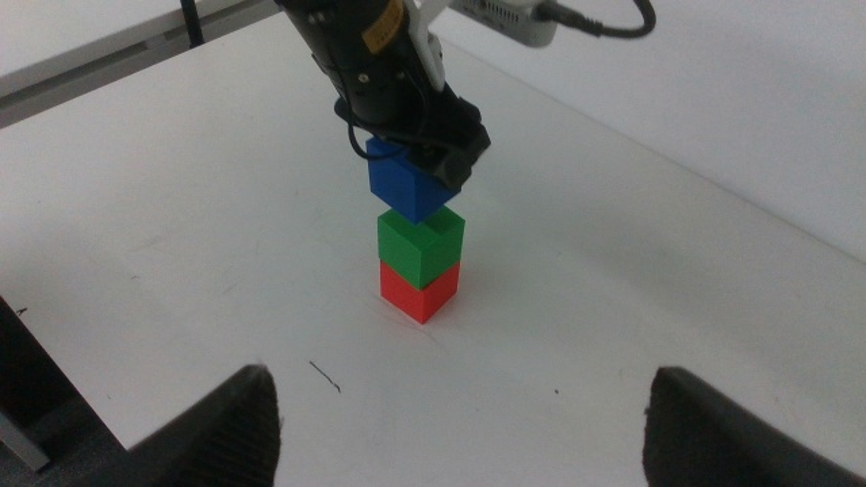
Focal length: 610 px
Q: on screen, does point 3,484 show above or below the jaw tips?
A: Below.
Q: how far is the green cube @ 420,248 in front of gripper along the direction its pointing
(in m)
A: ~0.339 m.
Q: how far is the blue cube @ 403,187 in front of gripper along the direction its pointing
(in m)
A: ~0.316 m.
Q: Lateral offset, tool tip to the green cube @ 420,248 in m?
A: Left by 0.018 m.
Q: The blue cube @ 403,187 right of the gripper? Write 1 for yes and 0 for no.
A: 0
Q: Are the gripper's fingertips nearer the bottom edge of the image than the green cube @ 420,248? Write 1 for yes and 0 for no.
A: 1.
